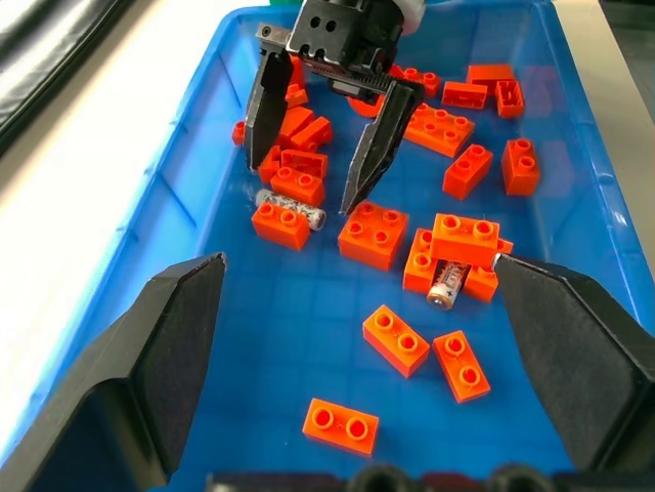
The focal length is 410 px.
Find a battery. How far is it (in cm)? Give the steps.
Pixel: (289, 205)
Opposite edges: (256, 195), (324, 222)
Span in pixels = sqrt((324 - 256)^2 + (222 - 195)^2) = 73 px
Physical span ≈ 4.6 cm
Depth = focal length * physical span / span in pixels = 410 * 4.6 / 73 = 25.8 cm
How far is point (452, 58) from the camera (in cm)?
29.9
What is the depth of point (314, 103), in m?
0.305
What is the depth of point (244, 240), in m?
0.245
